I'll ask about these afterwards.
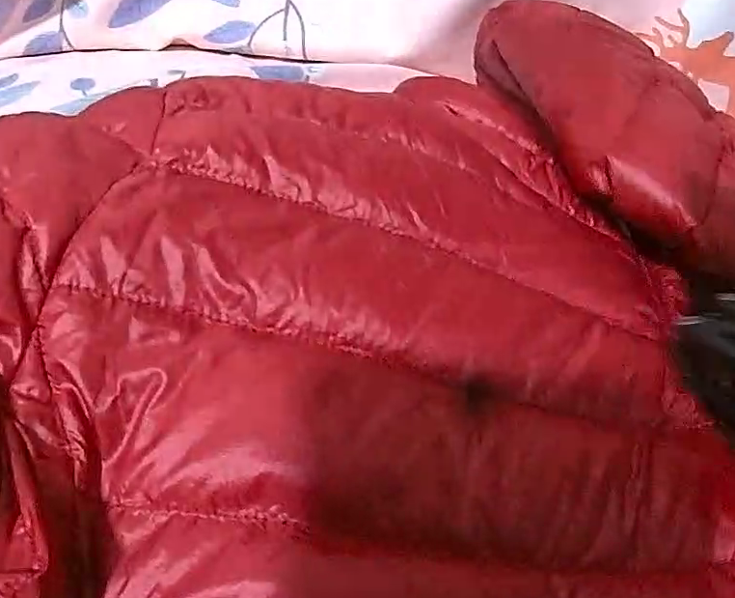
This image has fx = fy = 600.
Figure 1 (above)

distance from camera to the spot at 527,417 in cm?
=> ~12.9 cm
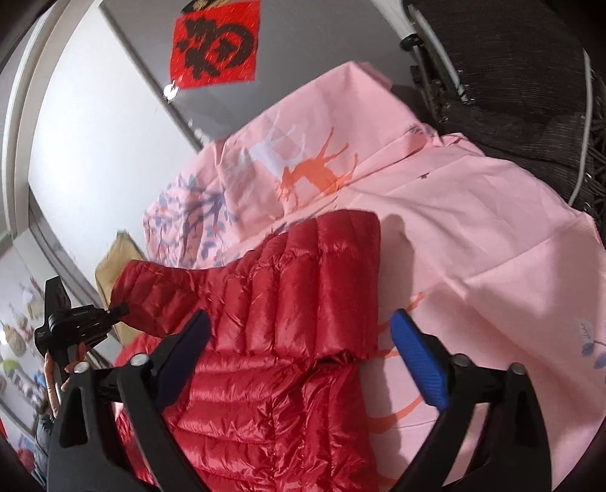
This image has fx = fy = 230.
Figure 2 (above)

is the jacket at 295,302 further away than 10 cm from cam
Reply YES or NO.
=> YES
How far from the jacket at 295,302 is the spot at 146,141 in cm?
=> ~91.1 cm
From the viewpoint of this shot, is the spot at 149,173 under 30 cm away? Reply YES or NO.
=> NO
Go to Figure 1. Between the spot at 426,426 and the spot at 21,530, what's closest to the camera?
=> The spot at 21,530
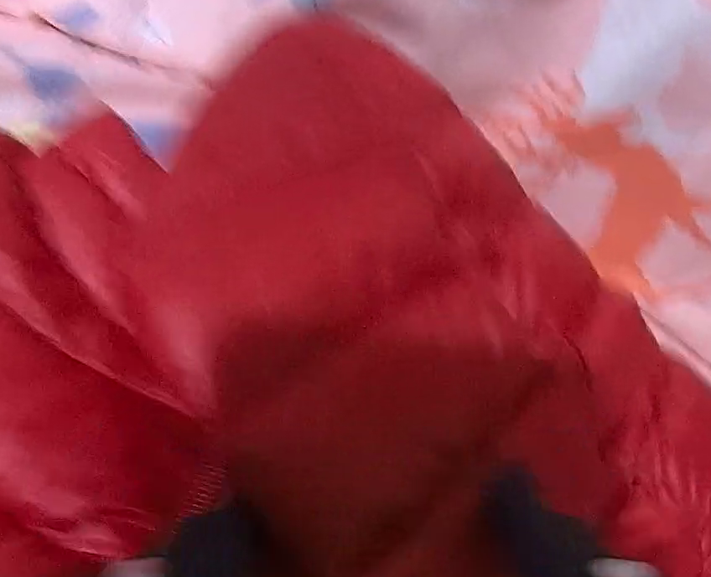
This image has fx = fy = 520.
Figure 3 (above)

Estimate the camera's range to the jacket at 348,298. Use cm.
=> ~12.6 cm
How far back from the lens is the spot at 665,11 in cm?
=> ~23.2 cm
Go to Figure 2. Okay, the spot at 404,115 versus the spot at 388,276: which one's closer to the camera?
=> The spot at 388,276
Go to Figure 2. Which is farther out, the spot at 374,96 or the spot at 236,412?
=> The spot at 374,96
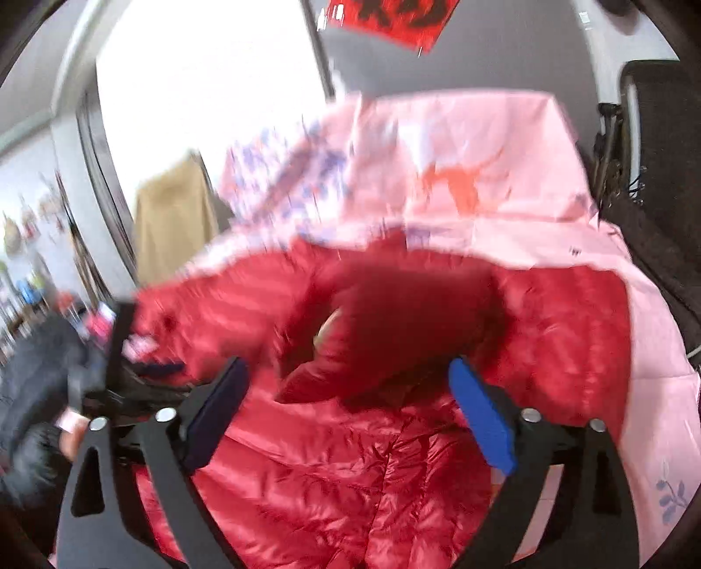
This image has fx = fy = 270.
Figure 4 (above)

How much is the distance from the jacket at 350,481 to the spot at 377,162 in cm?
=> ~54.0 cm
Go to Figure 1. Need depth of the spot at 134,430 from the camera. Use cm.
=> ~10.1 cm
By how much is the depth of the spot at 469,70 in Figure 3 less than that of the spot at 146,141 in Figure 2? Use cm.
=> 42.3 cm
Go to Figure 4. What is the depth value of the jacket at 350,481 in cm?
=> ~14.8 cm
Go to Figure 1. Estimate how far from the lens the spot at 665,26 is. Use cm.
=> ~35.8 cm
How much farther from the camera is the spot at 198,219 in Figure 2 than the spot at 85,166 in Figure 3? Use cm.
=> 52.6 cm
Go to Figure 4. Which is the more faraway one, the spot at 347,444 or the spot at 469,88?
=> The spot at 469,88
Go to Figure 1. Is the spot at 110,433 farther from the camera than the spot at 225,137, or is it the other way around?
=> The spot at 225,137
